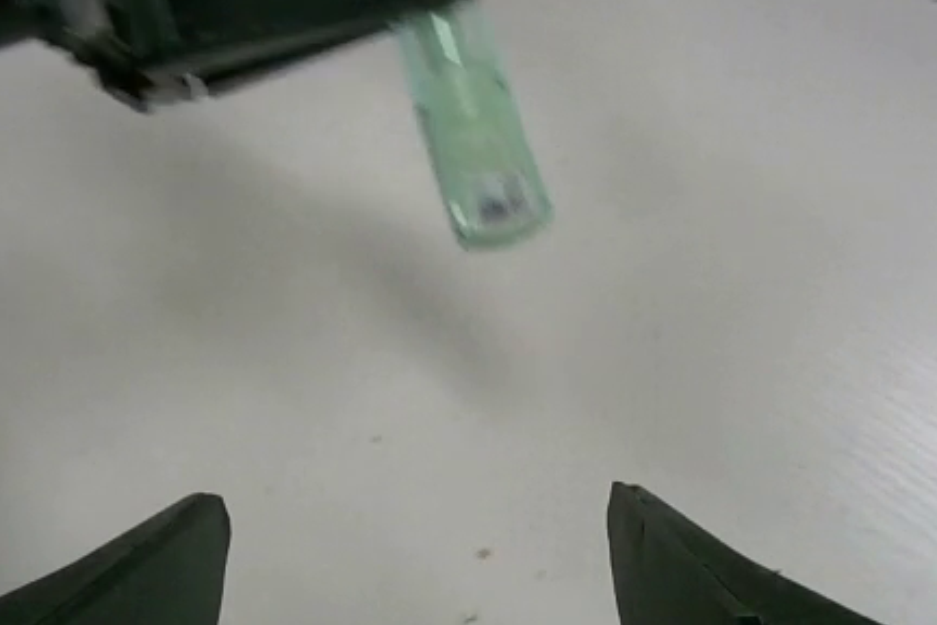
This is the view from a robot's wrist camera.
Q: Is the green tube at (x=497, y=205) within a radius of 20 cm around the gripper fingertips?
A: yes
